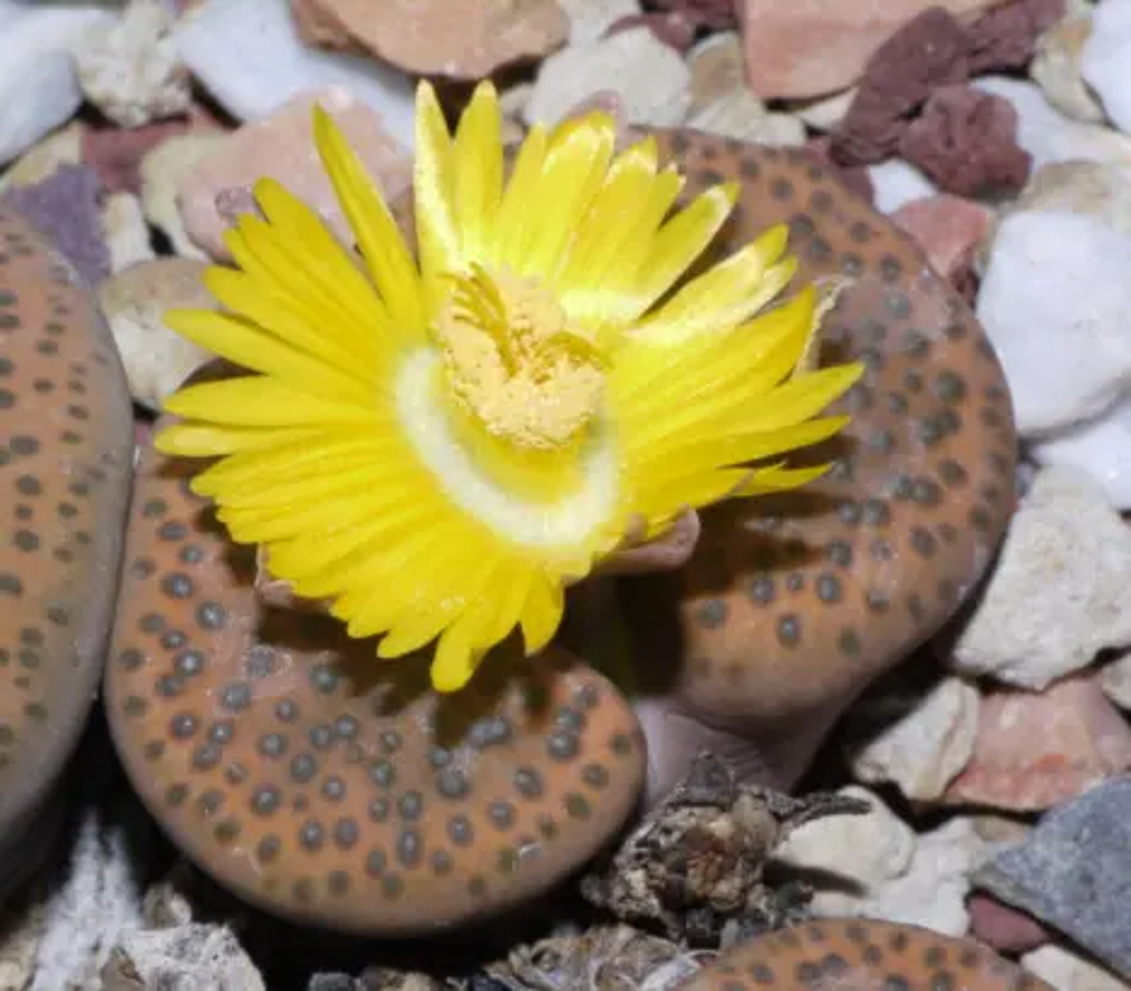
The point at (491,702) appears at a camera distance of 4.7 in.
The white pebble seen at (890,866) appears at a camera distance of 5.4 in.
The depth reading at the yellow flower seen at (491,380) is 4.7 in.
